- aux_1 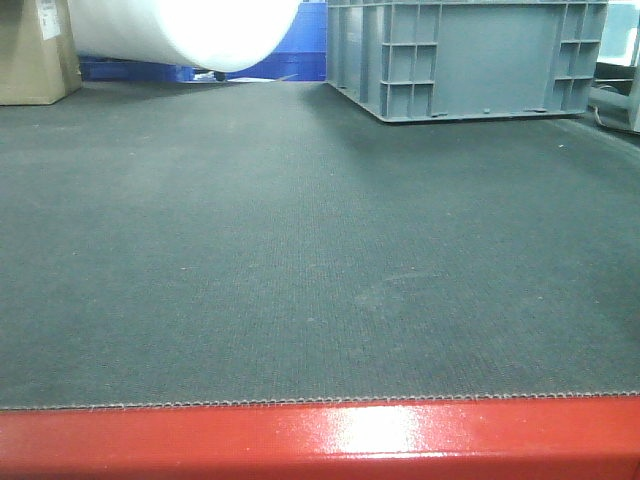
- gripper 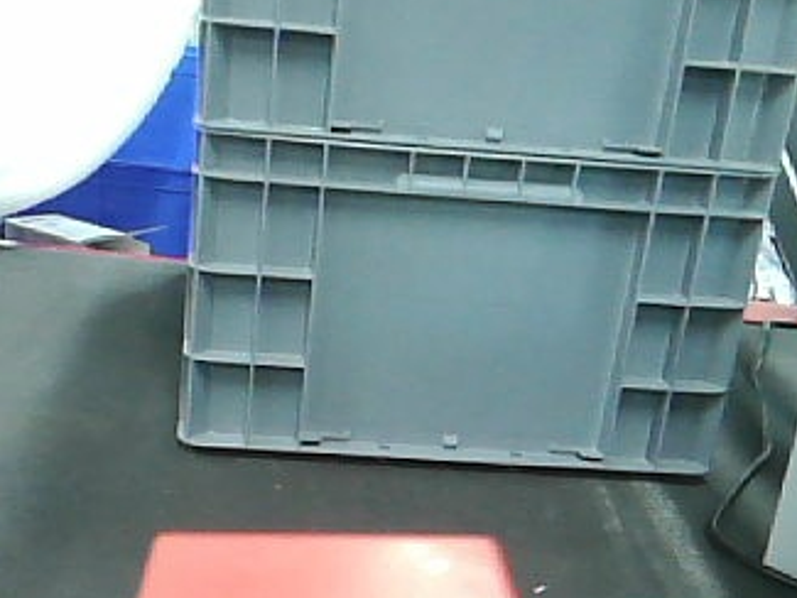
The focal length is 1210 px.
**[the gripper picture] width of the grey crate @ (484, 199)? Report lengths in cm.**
22.1

